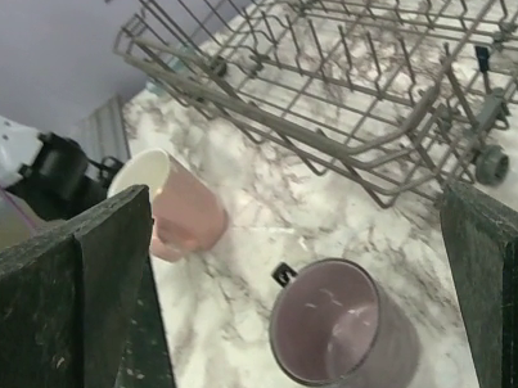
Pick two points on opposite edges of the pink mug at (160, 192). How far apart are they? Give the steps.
True size ≈ 12.4 cm
Endpoints: (134, 158), (202, 249)
Size in pixels = √((202 - 134)² + (249 - 158)²) = 114 px
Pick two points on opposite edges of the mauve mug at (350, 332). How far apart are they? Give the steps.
True size ≈ 11.0 cm
Endpoints: (270, 332), (415, 332)
Size in pixels = 415 - 270 = 145 px
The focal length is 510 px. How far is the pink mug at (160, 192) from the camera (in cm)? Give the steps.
Distance = focal length · true size / size in pixels = 510 · 12.4 / 114 = 55.5 cm
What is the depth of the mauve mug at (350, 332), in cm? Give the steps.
Distance = focal length · true size / size in pixels = 510 · 11.0 / 145 = 38.7 cm
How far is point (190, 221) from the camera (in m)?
0.526
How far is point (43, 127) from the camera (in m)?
0.895
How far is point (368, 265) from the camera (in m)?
0.461
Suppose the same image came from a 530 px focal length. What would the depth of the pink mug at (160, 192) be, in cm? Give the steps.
Distance = focal length · true size / size in pixels = 530 · 12.4 / 114 = 57.6 cm
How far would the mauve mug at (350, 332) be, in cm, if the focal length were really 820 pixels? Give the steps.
Distance = focal length · true size / size in pixels = 820 · 11.0 / 145 = 62.2 cm
